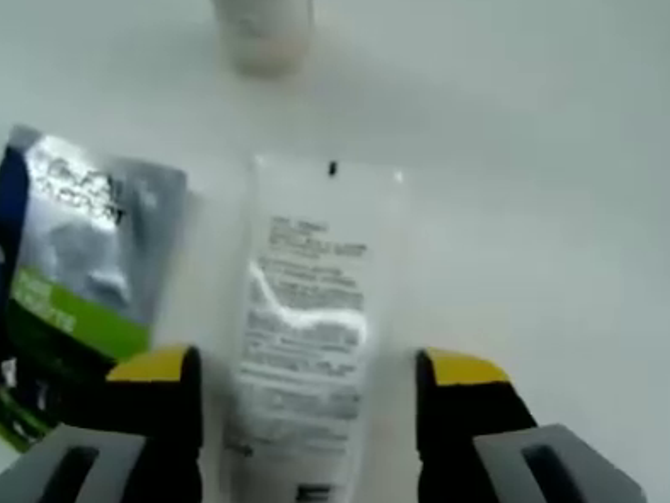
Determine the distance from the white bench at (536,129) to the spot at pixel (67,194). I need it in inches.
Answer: 9.2 in
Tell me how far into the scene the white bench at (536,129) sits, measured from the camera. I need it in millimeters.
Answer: 158 mm
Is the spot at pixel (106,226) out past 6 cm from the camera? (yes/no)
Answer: Yes
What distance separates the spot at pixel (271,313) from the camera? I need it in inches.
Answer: 5.2 in
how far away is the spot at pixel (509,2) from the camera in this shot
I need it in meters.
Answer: 0.174 m
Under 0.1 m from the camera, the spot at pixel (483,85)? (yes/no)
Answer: No
